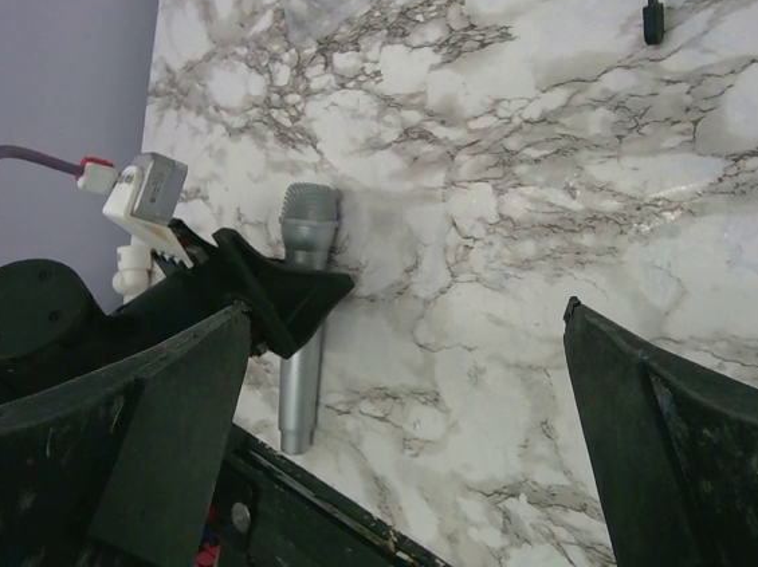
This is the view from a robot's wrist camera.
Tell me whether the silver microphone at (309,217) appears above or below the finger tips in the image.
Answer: above
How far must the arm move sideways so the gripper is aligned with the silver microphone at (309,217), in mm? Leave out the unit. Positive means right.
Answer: -87
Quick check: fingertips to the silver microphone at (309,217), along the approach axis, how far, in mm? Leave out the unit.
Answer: 210
